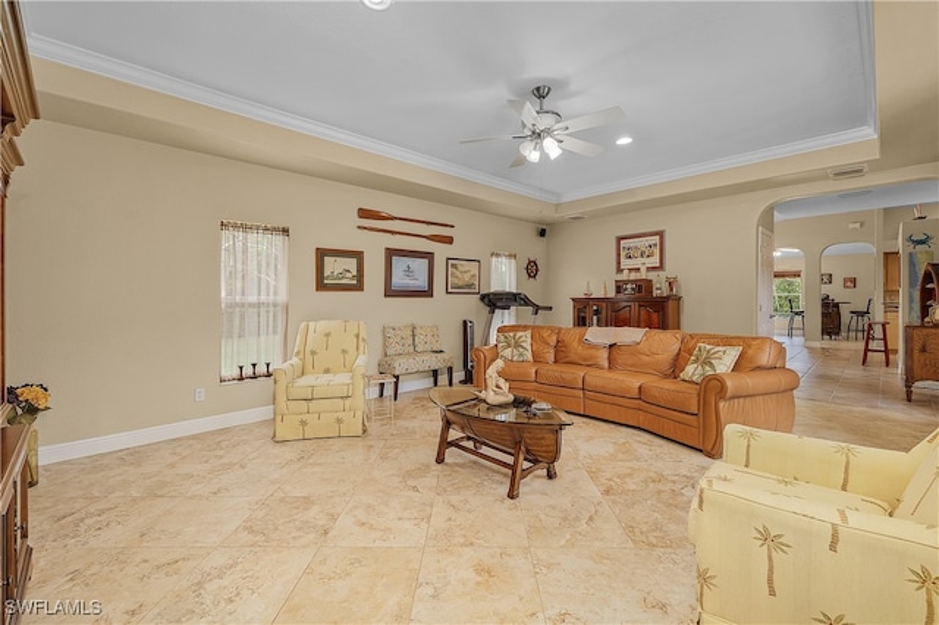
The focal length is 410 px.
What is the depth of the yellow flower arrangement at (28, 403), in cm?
273.2
